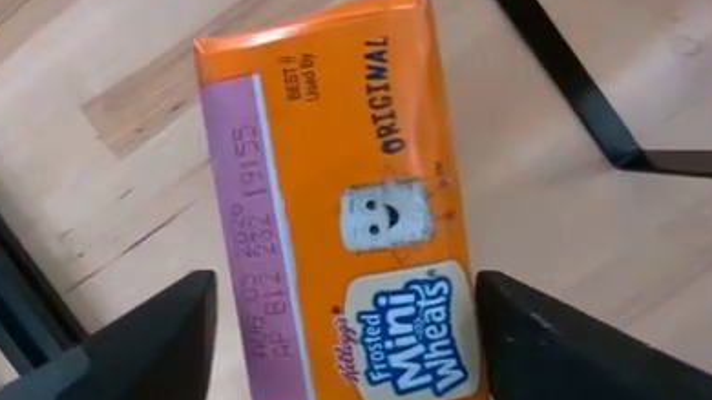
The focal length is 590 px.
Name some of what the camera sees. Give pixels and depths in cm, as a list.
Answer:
- orange cereal box (340, 192): 9.4 cm

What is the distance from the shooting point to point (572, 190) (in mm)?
220

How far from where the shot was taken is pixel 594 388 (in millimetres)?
73

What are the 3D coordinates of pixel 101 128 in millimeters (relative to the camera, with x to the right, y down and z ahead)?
(-95, -27, 213)

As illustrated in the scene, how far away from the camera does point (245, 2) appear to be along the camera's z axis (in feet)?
0.690

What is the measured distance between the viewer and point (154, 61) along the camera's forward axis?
211mm

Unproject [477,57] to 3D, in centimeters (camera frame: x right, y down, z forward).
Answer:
(4.3, -5.1, 21.4)

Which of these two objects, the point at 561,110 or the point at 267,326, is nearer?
the point at 267,326

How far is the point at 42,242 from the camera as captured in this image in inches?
8.53

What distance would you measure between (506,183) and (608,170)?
0.036m

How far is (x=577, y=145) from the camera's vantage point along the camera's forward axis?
0.715ft

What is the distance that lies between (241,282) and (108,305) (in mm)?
148

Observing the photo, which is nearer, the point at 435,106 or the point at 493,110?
the point at 435,106

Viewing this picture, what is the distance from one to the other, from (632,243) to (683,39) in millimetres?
74

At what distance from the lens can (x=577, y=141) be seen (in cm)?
21.8

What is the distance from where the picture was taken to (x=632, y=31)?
21.5 cm
